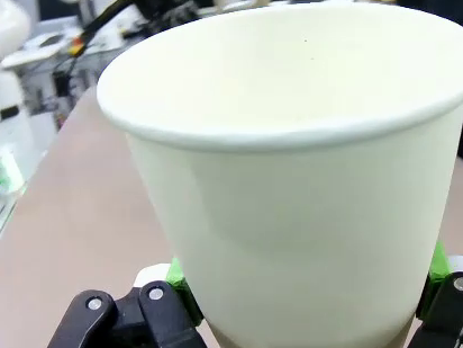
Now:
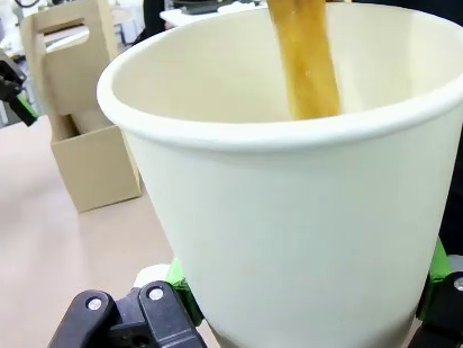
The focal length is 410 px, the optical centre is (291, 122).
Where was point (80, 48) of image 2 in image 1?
hidden
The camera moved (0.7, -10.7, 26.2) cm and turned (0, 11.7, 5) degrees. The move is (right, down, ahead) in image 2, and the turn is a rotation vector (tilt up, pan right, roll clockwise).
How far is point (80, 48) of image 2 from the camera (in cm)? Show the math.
Match in image 1: hidden, so can't triangulate
Estimated depth ≈ 44.2 cm
